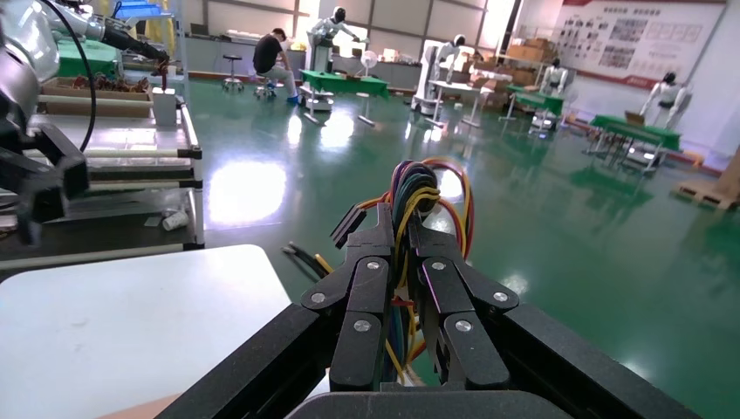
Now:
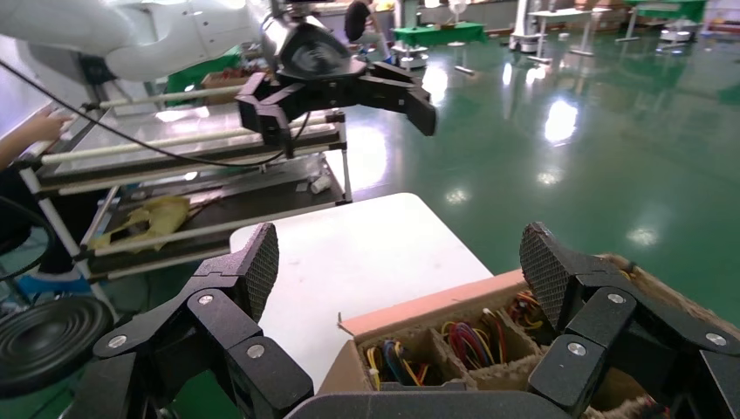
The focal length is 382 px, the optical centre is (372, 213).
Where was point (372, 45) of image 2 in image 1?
[280, 81]
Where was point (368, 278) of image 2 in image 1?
[169, 347]
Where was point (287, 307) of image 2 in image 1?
[37, 389]
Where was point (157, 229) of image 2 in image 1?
out of view
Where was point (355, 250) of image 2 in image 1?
[166, 310]
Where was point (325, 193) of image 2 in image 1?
[180, 231]
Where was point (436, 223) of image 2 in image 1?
[274, 283]
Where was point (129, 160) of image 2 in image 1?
out of view
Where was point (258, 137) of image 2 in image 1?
[94, 161]
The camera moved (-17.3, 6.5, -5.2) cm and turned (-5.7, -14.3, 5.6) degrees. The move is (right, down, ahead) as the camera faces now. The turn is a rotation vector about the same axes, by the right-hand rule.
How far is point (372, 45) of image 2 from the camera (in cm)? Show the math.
Same point in image 1: (280, 81)
Lens distortion: small
Corrected for the turn = (280, 81) rotated by (5.7, 14.3, -5.6) degrees = (361, 47)
Disparity in x = 361 − 372 = -11 px
Pixels from centre = 361 − 372 = -11 px
Depth = (focal length × move right − pixels from centre × move ahead) ÷ disparity = (382 × (-17.3) − (-11) × (-5.2)) ÷ (-11) = (-6608.6 − 57.2) ÷ (-11) = -6665.8 ÷ (-11) = 606.0 cm
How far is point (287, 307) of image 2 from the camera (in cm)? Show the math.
Same point in image 1: (37, 389)
Lens distortion: small
Corrected for the turn = (37, 389) rotated by (5.7, 14.3, -5.6) degrees = (199, 344)
Disparity in x = 199 − 287 = -88 px
Pixels from centre = 199 − 372 = -173 px
Depth = (focal length × move right − pixels from centre × move ahead) ÷ disparity = (382 × (-17.3) − (-173) × (-5.2)) ÷ (-88) = (-6608.6 − 899.6) ÷ (-88) = -7508.2 ÷ (-88) = 85.3 cm
